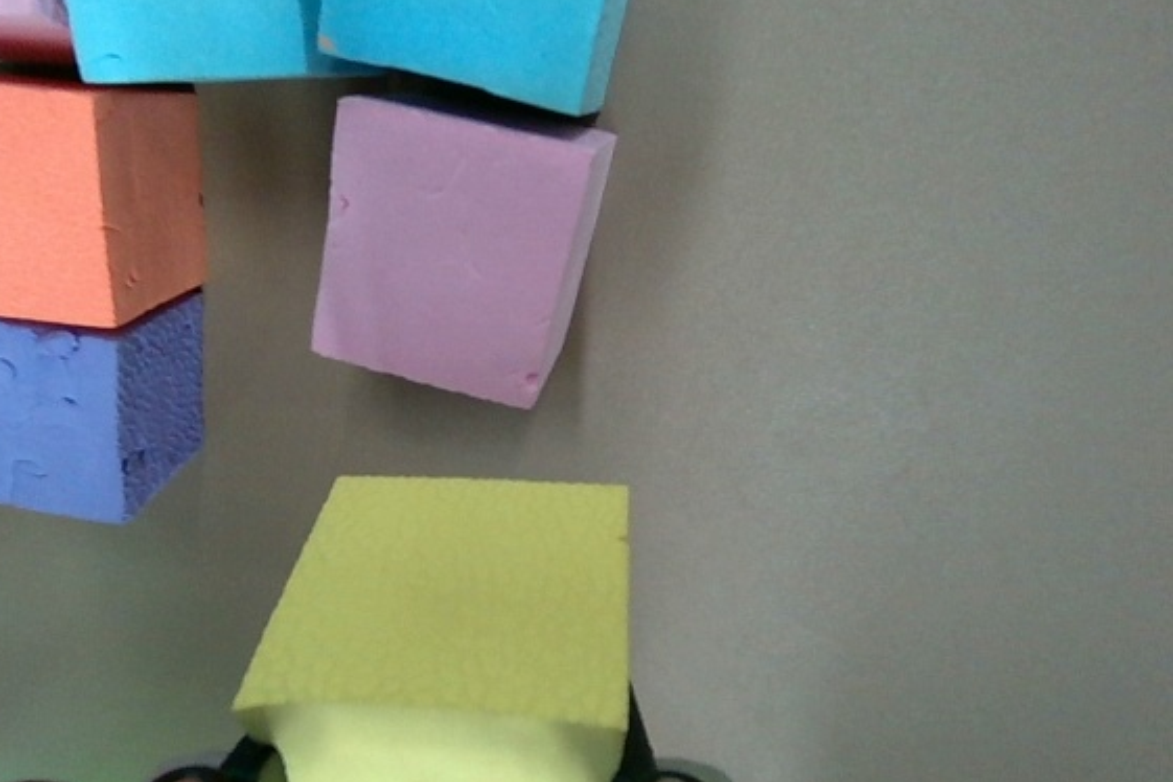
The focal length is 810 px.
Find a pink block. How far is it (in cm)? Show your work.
Position in the image: (465, 216)
Opposite edges: (425, 381), (478, 117)
Size in the image = sqrt((478 - 425)**2 + (381 - 117)**2) = 269 px
Physical size ~ 6.4 cm
Depth = focal length * physical size / size in the image = 810 * 6.4 / 269 = 19.3 cm
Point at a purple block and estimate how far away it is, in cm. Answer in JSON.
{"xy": [65, 421], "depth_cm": 23.0}
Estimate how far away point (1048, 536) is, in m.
0.25
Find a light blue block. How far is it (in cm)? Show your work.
Position in the image: (172, 3)
Opposite edges: (67, 4), (318, 4)
Size in the image = 318 - 67 = 251 px
Physical size ~ 5.8 cm
Depth = focal length * physical size / size in the image = 810 * 5.8 / 251 = 18.7 cm
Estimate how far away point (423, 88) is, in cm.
20.0
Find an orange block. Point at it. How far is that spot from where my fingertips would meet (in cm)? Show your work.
Where the fingertips would meet: at (459, 741), depth ~ 16.4 cm
Orange block: at (40, 201), depth ~ 20.3 cm
Ahead = object depth - fingertip depth = 20.3 - 16.4 = 3.9 cm
Right of the fingertips ~ -10.8 cm
Down from the fingertips ~ -12.1 cm
Total distance = sqrt(ahead**2 + right**2 + down**2) = sqrt(3.9**2 + (-10.8)**2 + (-12.1)**2) = 16.7 cm
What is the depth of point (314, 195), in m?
0.25
